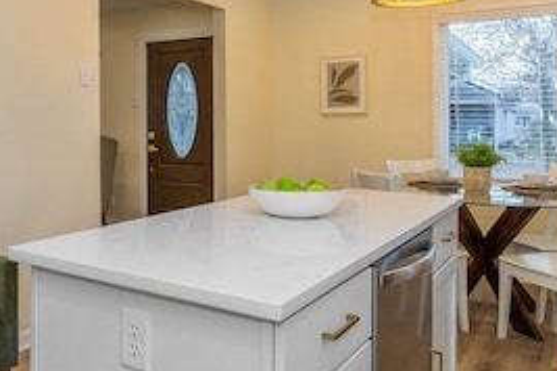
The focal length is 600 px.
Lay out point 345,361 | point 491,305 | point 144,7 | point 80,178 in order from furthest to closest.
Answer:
point 144,7 → point 491,305 → point 80,178 → point 345,361

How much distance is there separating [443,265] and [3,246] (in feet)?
7.05

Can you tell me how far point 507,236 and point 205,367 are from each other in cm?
315

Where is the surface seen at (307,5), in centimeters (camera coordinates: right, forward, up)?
(25, 549, 168)

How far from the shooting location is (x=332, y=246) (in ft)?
4.97

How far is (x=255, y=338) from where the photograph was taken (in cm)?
111

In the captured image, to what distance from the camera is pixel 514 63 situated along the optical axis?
190 inches

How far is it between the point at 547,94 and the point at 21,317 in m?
3.98

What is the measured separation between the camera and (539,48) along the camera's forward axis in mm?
4752

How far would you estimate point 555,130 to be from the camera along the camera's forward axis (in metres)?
4.75

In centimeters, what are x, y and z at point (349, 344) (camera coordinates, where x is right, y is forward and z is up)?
(14, 140, -34)

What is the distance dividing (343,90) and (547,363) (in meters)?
2.75

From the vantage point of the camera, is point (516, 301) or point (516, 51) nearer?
point (516, 301)

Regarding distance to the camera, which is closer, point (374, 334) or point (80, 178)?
point (374, 334)

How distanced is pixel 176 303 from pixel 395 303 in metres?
0.67

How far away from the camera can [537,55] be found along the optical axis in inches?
188

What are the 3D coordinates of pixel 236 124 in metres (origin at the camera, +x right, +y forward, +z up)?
(-0.39, 5.20, 0.55)

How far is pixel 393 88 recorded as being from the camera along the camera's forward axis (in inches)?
205

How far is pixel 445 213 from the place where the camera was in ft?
7.29

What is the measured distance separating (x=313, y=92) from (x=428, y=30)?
1.12 m

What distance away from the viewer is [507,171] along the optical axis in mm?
4960

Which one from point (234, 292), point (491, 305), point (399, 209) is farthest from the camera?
point (491, 305)

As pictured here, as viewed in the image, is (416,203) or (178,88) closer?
(416,203)
